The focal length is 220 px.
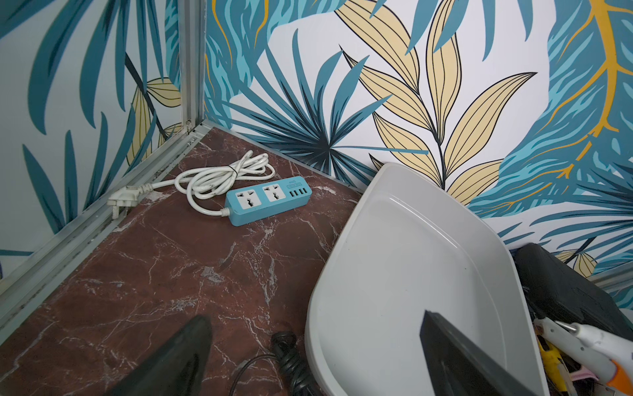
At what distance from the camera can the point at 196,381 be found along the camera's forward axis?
8.3 centimetres

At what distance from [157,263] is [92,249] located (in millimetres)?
73

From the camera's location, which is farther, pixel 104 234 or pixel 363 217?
pixel 363 217

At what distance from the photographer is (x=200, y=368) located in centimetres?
8.6

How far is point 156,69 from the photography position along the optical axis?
0.379m

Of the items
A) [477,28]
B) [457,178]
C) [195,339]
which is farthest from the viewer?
[457,178]

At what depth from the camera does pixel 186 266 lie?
0.992 ft

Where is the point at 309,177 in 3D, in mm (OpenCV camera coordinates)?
(-14, -42, 515)

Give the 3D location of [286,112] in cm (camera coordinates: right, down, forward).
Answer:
(-6.6, -17.5, 49.0)

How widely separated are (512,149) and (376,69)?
337 millimetres

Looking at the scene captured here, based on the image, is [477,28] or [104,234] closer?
[104,234]

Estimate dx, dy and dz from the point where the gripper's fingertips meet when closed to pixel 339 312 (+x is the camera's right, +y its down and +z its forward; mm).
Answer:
(36, 113, 242)

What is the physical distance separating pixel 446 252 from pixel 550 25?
41.4 cm

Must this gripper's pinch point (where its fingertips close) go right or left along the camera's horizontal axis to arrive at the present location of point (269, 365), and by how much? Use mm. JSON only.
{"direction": "left", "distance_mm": 57}

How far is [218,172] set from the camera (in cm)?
39.3

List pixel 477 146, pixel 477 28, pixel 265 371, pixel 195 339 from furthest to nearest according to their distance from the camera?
pixel 477 146 → pixel 477 28 → pixel 265 371 → pixel 195 339

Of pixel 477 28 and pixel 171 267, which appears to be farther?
pixel 477 28

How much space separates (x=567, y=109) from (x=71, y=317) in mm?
791

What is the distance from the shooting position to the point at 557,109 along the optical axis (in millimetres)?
412

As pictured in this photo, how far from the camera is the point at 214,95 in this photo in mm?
493

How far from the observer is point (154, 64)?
37.0 cm

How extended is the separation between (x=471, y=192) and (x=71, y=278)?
734 millimetres

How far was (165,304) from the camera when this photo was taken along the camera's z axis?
26.9 cm

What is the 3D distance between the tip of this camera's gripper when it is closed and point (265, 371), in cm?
23.2

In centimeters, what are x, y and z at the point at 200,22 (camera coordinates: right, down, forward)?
(-20.6, -29.2, 39.4)

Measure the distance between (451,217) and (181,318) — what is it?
56.2cm

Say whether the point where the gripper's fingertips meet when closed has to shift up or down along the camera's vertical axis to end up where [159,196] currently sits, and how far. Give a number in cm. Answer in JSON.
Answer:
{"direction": "up", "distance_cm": 5.1}
